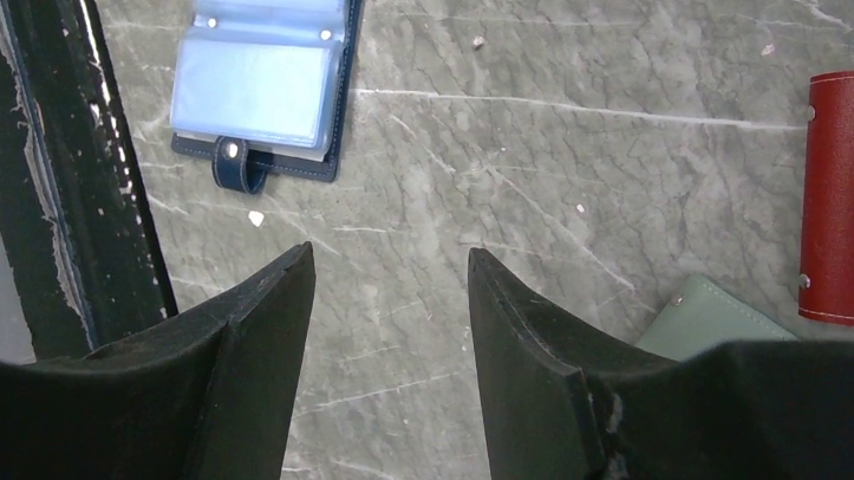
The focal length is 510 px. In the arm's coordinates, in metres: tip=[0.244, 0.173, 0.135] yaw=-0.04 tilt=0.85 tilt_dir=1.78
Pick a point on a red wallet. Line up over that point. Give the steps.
Red wallet: pixel (848, 297)
Going straight down, the gripper lands at: (461, 217)
Error right in the image ~ 0.165 m
Error up in the image ~ -0.026 m
Image right, in the arm's axes = (cos(yaw), sin(yaw)) = (cos(-0.04), sin(-0.04)) = (0.999, -0.040)
Image up, in the arm's axes = (-sin(yaw), cos(yaw)) = (0.040, 0.999)
Move = error right * image right + error up * image up = 0.165 * (0.999, -0.040) + (-0.026) * (0.040, 0.999) = (0.164, -0.033) m
Goal = tip + move = (0.244, 0.173) + (0.164, -0.033) = (0.408, 0.140) m
Length of the move = sqrt(0.164**2 + (-0.033)**2) = 0.167 m
Lined up before the move (within 0.02 m)? 0.167 >= 0.02, so no
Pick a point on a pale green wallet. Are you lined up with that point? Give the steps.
Pale green wallet: pixel (705, 318)
Going straight down, the gripper lands at: (461, 217)
Error right in the image ~ 0.114 m
Error up in the image ~ -0.041 m
Image right, in the arm's axes = (cos(yaw), sin(yaw)) = (cos(-0.04), sin(-0.04)) = (0.999, -0.040)
Image up, in the arm's axes = (-sin(yaw), cos(yaw)) = (0.040, 0.999)
Move = error right * image right + error up * image up = 0.114 * (0.999, -0.040) + (-0.041) * (0.040, 0.999) = (0.112, -0.046) m
Goal = tip + move = (0.244, 0.173) + (0.112, -0.046) = (0.356, 0.127) m
Length of the move = sqrt(0.112**2 + (-0.046)**2) = 0.121 m
Lined up (within 0.02 m)? 0.121 >= 0.02, so no
